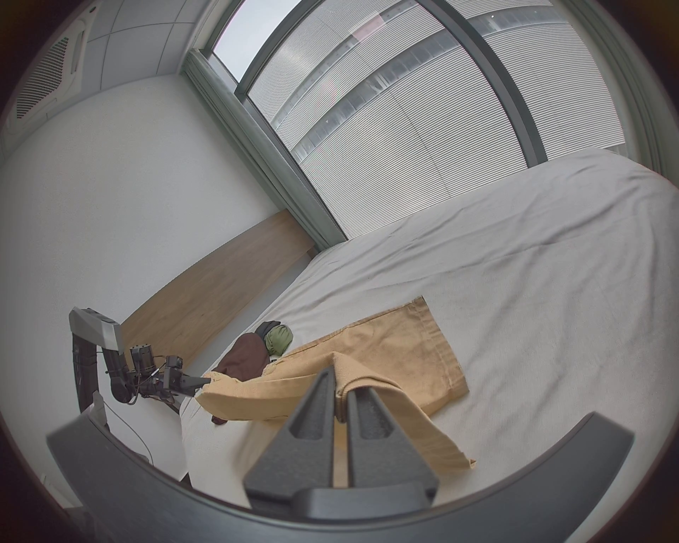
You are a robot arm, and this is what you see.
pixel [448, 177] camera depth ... 90.4 cm.
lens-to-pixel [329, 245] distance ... 147.1 cm.
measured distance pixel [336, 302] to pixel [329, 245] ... 90.7 cm.
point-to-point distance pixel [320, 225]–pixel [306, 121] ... 78.2 cm.
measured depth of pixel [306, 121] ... 107.1 cm.
